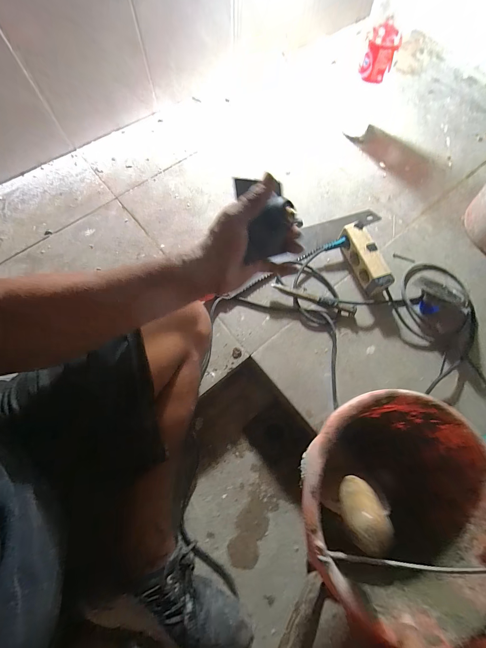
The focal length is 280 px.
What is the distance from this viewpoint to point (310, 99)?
3.207ft

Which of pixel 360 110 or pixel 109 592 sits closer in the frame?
pixel 109 592

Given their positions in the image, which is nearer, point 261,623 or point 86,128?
point 261,623

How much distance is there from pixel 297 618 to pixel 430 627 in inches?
12.05

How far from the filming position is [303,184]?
2.336 feet

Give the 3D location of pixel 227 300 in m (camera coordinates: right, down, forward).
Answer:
(-0.032, -0.050, 0.588)

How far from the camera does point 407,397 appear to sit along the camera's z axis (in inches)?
13.90

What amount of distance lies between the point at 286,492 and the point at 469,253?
687mm

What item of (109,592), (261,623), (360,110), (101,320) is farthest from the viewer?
(360,110)

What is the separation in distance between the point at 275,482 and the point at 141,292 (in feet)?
1.578

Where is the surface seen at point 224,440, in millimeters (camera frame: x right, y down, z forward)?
(-40, 250, 593)

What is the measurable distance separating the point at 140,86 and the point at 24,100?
287mm

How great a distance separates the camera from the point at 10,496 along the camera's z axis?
25.1 cm

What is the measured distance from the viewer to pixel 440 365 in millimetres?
554

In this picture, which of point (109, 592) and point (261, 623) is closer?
point (109, 592)

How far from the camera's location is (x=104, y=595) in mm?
407

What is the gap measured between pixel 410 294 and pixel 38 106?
2.935 ft

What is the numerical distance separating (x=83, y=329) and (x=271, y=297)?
381mm

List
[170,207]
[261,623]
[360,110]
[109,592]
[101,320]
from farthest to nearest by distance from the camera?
[360,110] > [170,207] > [261,623] > [109,592] > [101,320]

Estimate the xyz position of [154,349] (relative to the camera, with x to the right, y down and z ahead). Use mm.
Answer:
(-126, 36, 396)

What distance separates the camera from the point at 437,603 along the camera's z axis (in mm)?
303

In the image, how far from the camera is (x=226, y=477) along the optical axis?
574 millimetres

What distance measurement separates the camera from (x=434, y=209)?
701 mm
